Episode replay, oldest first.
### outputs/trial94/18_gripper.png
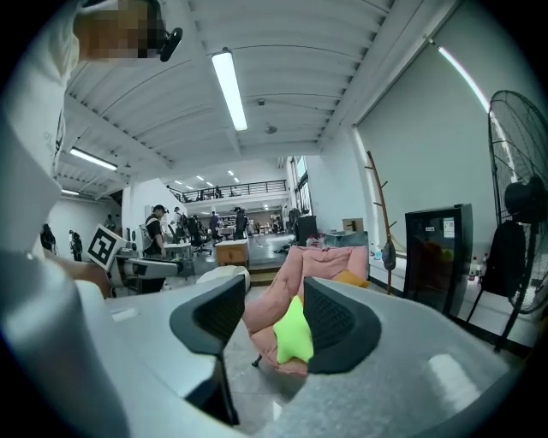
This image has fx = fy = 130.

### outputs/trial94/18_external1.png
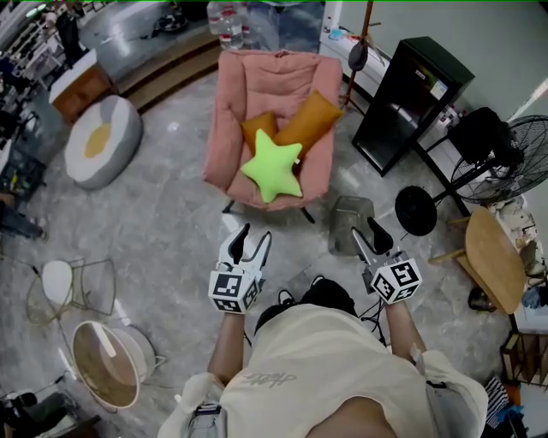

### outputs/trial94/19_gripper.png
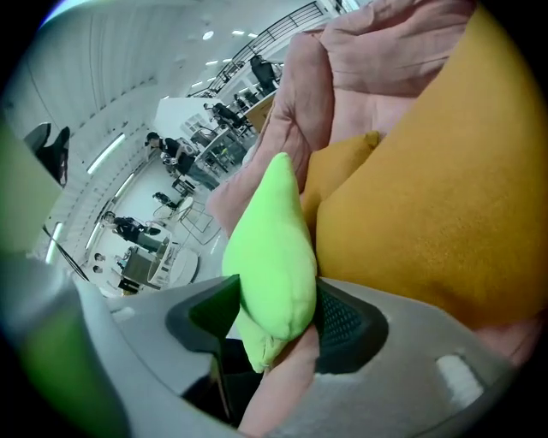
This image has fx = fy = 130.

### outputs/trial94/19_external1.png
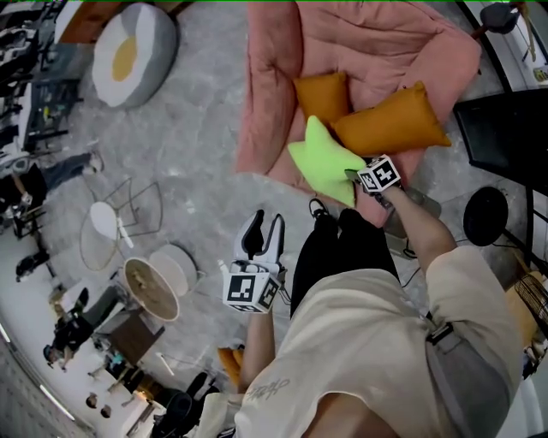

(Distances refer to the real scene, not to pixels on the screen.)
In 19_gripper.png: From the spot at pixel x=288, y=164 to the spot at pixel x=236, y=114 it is 3.89 meters.
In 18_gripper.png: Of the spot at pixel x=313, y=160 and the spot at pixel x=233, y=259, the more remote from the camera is the spot at pixel x=313, y=160.
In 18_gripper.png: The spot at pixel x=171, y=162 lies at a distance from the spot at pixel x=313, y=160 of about 3.94 meters.
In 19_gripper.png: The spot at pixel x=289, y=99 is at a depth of 0.30 meters.
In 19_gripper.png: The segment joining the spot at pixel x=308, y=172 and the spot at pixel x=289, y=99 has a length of 0.23 meters.
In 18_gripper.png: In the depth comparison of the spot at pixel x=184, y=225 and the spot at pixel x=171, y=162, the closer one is the spot at pixel x=171, y=162.
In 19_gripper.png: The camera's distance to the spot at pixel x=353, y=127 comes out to 0.26 meters.
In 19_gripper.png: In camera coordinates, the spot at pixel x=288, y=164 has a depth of 0.18 meters.
